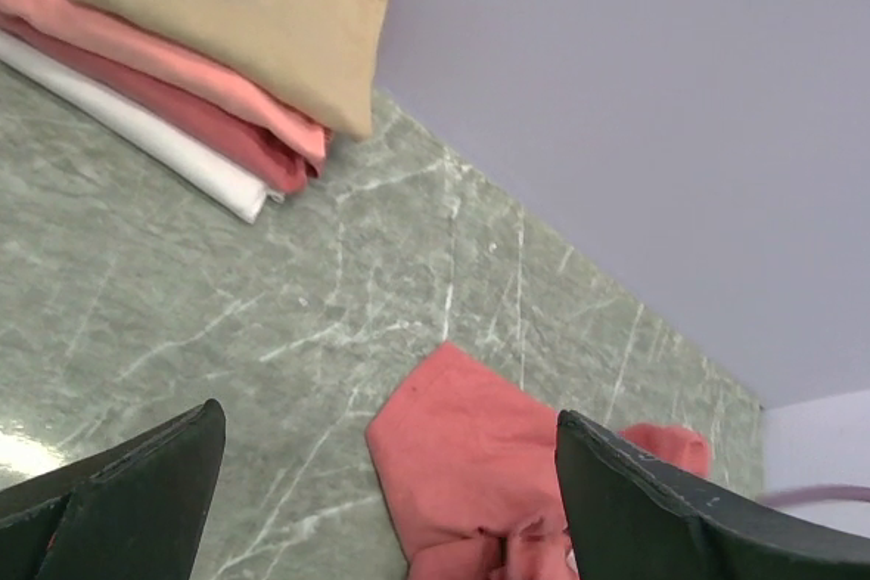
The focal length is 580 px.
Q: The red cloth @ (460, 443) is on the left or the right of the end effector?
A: Right!
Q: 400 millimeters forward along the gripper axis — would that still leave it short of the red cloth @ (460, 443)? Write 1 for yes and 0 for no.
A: 0
